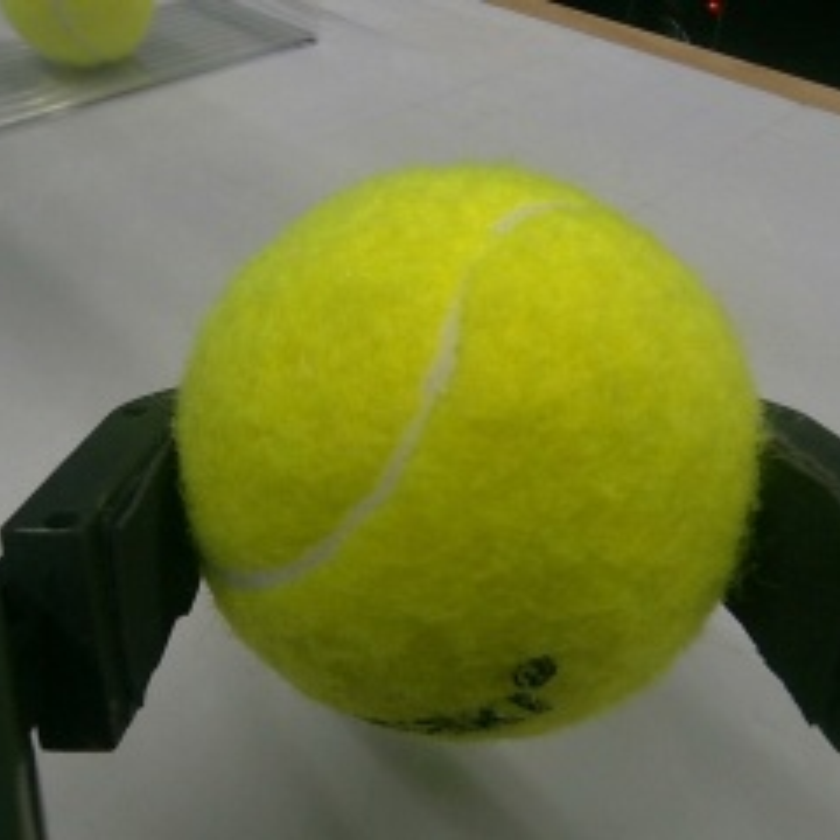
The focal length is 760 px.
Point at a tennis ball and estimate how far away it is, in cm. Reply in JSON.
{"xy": [467, 407], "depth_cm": 5.5}
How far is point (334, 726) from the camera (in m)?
0.138
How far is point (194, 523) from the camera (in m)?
0.073
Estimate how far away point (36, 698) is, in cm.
6.7
